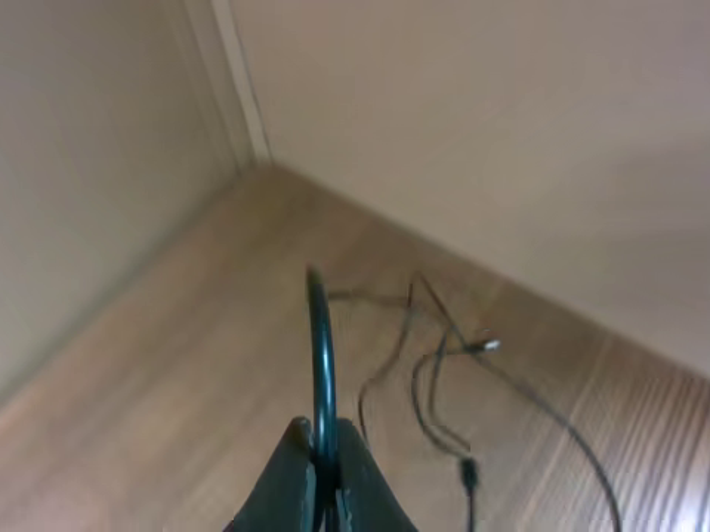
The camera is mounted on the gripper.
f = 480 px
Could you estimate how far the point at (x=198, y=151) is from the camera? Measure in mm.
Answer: 607
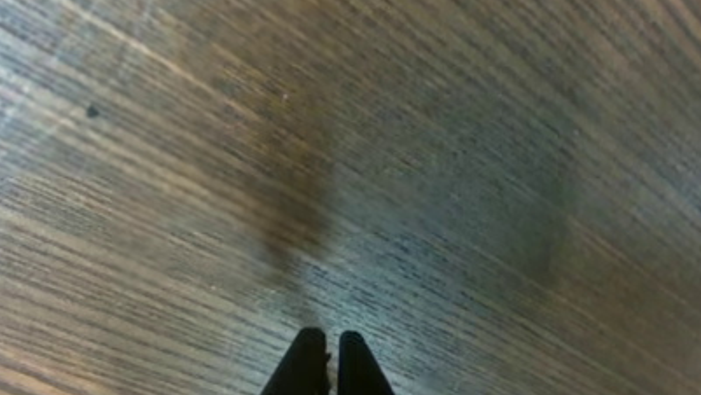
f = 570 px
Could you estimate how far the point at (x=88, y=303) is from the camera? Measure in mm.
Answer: 102
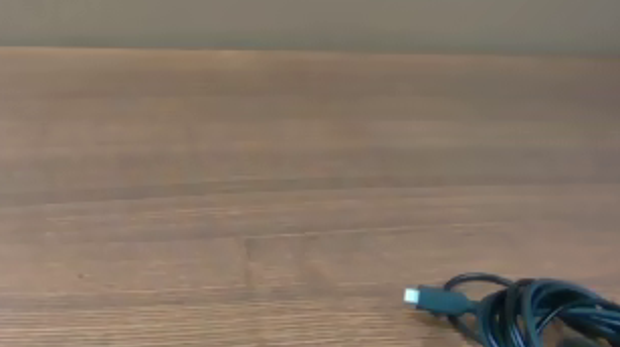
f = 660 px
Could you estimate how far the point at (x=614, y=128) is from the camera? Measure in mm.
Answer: 576
